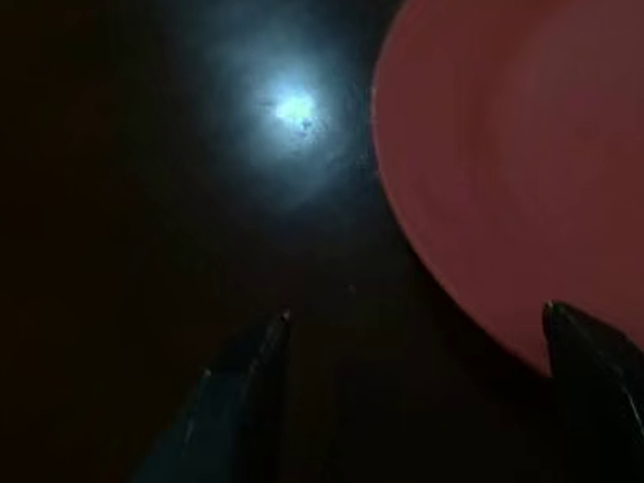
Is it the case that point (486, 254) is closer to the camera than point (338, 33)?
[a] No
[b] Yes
[b] Yes
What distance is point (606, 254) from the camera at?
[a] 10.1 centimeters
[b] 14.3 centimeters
[b] 14.3 centimeters
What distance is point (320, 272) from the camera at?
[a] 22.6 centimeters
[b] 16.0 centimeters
[b] 16.0 centimeters
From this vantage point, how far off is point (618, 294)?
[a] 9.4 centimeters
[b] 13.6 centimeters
[b] 13.6 centimeters
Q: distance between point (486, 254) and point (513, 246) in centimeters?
1.0 centimeters.
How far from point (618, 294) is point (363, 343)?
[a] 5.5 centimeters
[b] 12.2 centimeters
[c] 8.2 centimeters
[a] 5.5 centimeters
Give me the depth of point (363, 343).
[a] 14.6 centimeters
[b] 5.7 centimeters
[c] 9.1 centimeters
[a] 14.6 centimeters
